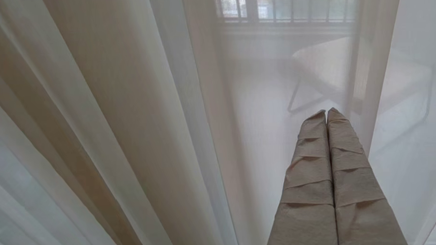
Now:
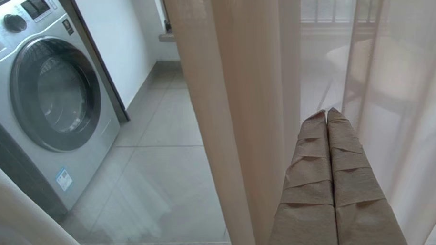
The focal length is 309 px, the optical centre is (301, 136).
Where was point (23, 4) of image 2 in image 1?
out of view
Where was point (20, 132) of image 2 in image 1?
out of view
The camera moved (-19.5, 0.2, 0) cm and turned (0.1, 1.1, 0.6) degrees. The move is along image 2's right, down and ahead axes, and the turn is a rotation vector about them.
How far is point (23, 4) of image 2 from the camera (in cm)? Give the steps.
In image 1: out of view, so can't triangulate
Depth by eye ≈ 95.4 cm
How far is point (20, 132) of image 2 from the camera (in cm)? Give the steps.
In image 1: out of view, so can't triangulate
Depth by eye ≈ 93.9 cm
